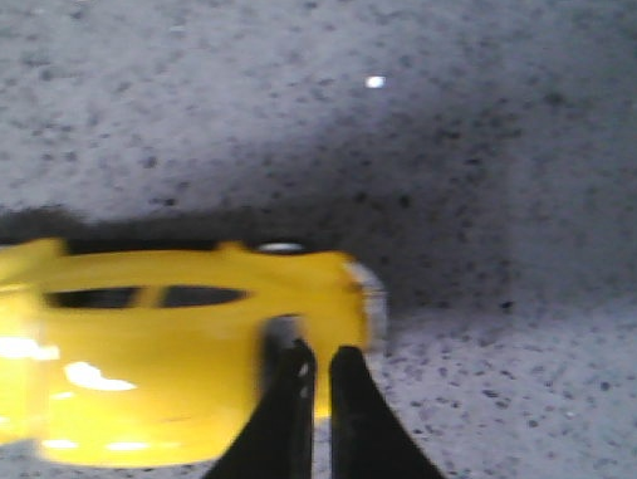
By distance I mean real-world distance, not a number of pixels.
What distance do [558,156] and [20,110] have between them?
134 millimetres

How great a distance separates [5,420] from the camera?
14.2cm

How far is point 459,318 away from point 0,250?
0.377ft

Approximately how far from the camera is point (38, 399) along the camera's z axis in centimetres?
13.9

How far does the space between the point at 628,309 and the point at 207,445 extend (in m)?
0.113

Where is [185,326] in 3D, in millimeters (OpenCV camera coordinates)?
(-30, 19, 137)

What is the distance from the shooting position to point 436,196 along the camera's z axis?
15.8 cm

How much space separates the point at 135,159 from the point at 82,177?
0.014m

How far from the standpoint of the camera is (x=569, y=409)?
171 millimetres

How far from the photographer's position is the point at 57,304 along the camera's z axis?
5.41 inches

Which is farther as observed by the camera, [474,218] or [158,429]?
[474,218]

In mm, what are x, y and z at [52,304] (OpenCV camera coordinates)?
(-59, 14, 137)

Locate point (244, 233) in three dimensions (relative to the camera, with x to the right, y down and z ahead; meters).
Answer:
(-0.019, -0.002, 0.159)

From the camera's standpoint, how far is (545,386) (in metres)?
0.170

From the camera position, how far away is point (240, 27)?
0.148m

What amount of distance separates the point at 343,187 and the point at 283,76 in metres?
0.032

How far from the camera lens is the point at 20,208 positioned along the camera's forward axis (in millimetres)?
156

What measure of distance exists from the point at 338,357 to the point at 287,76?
0.075m

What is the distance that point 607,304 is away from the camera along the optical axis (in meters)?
0.165
